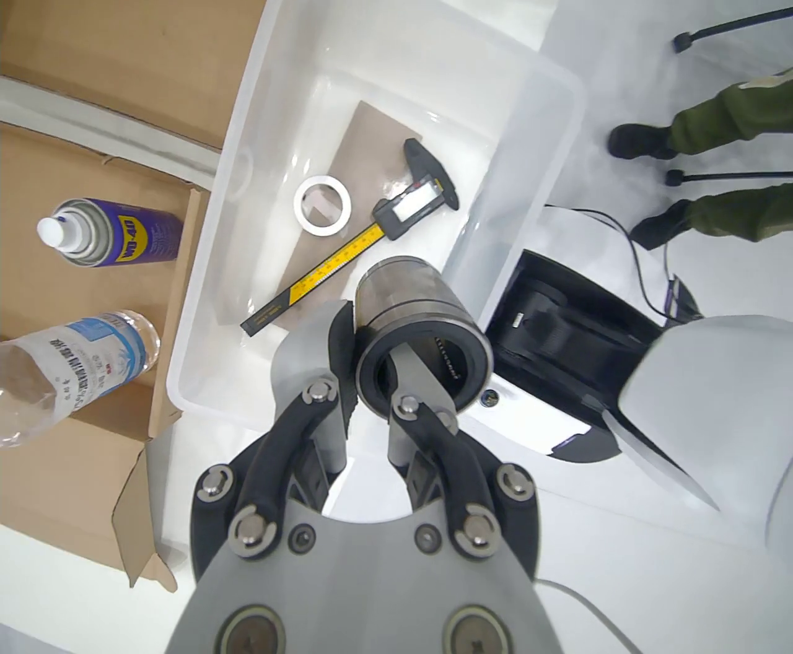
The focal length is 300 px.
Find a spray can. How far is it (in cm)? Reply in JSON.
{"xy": [105, 231], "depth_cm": 17.3}
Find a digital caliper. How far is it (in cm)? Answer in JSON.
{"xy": [370, 228], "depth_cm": 26.6}
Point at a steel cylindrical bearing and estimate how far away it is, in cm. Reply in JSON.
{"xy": [416, 323], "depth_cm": 11.1}
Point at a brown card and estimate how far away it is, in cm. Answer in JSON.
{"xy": [365, 142], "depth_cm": 25.6}
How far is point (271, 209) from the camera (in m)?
0.263
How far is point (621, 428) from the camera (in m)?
0.420
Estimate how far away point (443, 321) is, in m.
0.111
